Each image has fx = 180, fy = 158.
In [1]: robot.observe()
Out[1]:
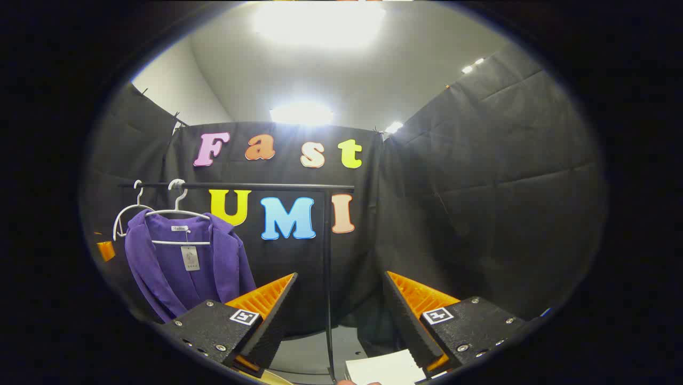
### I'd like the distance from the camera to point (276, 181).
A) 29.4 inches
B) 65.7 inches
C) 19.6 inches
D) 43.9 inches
D

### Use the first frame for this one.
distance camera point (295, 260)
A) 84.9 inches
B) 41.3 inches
B

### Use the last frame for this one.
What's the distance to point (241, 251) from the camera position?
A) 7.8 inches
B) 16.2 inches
B

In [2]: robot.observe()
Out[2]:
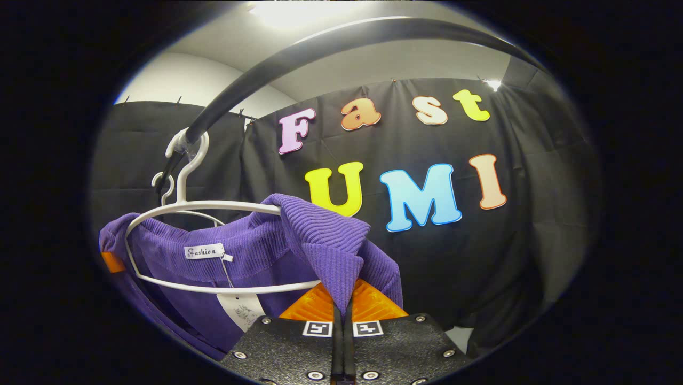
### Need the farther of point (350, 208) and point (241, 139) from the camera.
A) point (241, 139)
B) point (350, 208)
A

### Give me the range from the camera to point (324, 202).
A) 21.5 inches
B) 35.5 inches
B

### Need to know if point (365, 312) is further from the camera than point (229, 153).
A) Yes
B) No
B

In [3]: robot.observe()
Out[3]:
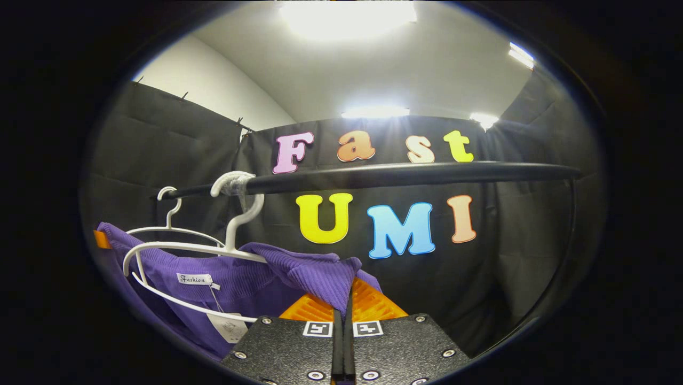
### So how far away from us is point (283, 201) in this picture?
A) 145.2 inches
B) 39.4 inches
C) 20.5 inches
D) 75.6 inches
B

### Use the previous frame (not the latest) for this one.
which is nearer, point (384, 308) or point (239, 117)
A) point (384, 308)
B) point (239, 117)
A

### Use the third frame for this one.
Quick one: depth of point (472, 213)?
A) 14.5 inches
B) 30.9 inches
B

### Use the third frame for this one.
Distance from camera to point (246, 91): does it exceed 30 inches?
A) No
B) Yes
B

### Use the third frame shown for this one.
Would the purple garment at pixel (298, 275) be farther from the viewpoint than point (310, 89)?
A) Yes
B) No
B

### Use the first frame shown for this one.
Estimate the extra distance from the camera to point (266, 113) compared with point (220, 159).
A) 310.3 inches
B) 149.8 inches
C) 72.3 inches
C

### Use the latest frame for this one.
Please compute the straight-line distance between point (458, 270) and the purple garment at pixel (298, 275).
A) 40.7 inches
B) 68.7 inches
A

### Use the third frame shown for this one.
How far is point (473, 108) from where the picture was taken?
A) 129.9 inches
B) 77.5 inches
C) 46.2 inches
B

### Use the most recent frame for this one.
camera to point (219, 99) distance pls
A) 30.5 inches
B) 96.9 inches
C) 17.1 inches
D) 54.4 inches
D

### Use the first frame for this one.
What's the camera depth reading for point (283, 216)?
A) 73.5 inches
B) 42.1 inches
B

